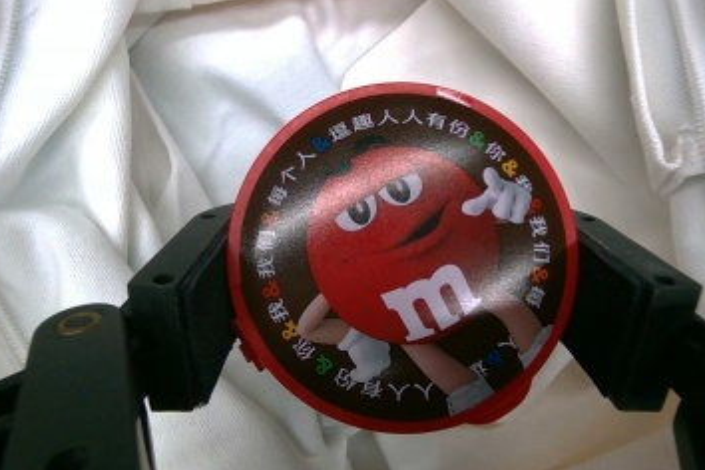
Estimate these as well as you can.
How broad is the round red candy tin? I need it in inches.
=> 2.3
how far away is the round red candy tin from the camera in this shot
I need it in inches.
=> 2.7
